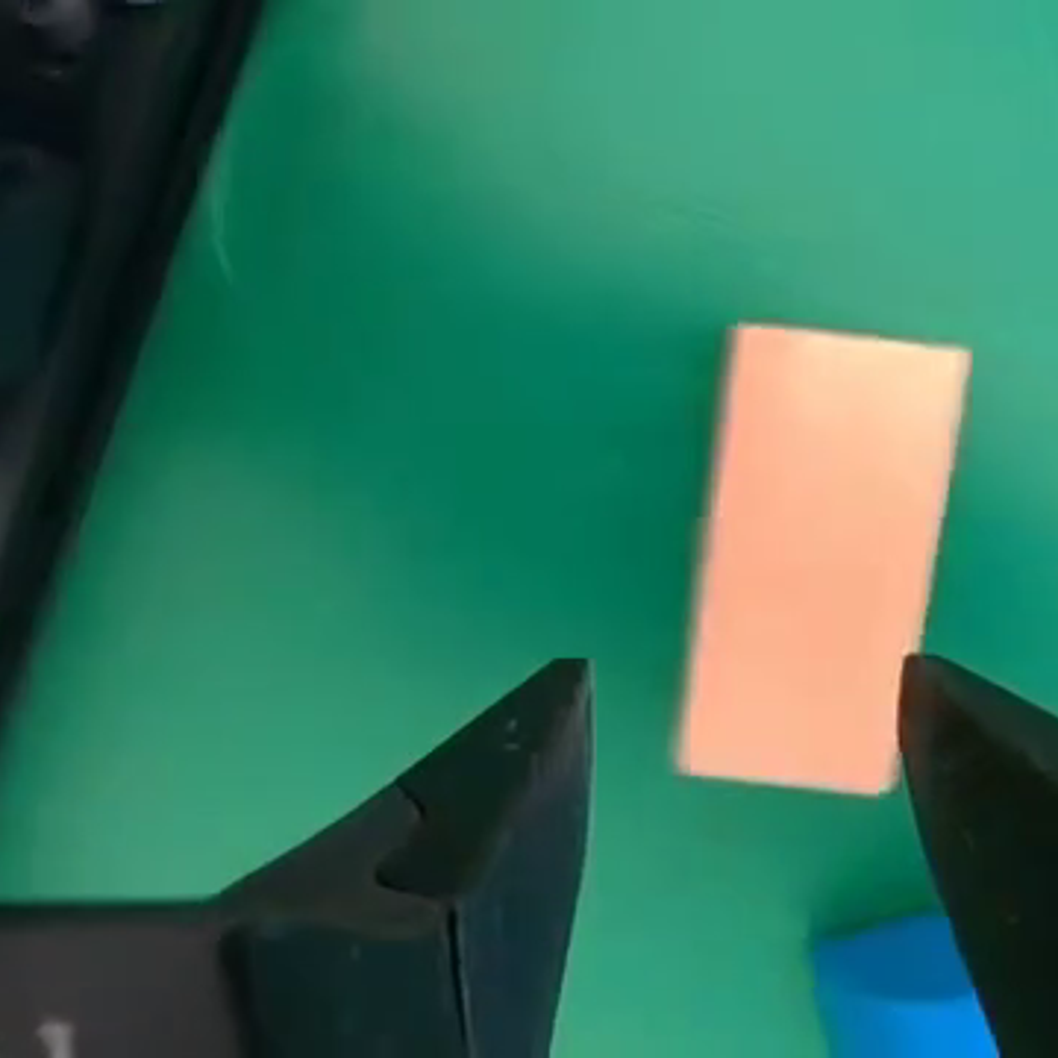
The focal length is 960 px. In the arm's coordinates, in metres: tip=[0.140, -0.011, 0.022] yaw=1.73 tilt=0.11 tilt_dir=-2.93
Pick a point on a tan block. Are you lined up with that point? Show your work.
Tan block: pixel (821, 559)
Where the gripper would land: (731, 660)
Gap right in the picture ≈ 0.011 m
Gap up in the picture ≈ 0.013 m
Picture right, in the arm's axes = (cos(yaw), sin(yaw)) = (cos(1.73), sin(1.73)) = (-0.159, 0.987)
Picture up, in the arm's axes = (-sin(yaw), cos(yaw)) = (-0.987, -0.159)
Move = gap right * picture right + gap up * picture up = 0.011 * (-0.159, 0.987) + 0.013 * (-0.987, -0.159) = (-0.015, 0.009) m
New position = tip + move = (0.140, -0.011) + (-0.015, 0.009) = (0.125, -0.002) m
Distance to move = sqrt((-0.015)^2 + 0.009^2) = 0.017 m
Lined up (within 0.02 m)? 0.017 < 0.02, so yes
